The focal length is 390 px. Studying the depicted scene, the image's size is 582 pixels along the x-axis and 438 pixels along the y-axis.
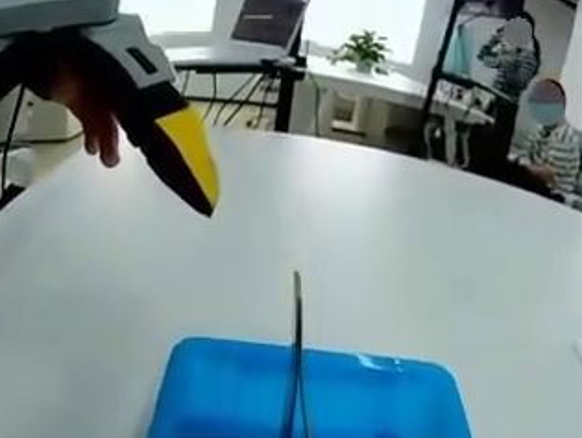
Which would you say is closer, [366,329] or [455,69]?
[366,329]

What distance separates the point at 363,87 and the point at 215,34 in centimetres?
240.2

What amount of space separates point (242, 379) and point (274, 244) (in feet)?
0.592

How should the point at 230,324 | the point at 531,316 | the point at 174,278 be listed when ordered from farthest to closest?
the point at 531,316, the point at 174,278, the point at 230,324

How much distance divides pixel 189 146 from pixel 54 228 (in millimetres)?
236

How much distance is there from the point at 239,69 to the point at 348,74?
1781 mm

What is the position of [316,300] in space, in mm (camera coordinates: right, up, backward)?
(18, -57, -270)

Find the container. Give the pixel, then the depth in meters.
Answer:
(198,414), 0.157 meters

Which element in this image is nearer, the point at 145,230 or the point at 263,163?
the point at 145,230

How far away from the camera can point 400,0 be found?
347.3 centimetres

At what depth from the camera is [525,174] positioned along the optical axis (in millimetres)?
1759

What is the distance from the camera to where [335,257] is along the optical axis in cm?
32.5

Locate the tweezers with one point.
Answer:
(298, 370)

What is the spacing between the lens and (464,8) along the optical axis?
1.552 meters

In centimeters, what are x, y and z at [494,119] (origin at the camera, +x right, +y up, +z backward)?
(108.0, 60.2, -189.4)

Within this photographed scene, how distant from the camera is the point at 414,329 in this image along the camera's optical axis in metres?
0.256

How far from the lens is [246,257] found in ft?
1.005

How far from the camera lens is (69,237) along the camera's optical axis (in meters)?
0.305

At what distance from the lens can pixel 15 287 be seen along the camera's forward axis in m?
0.237
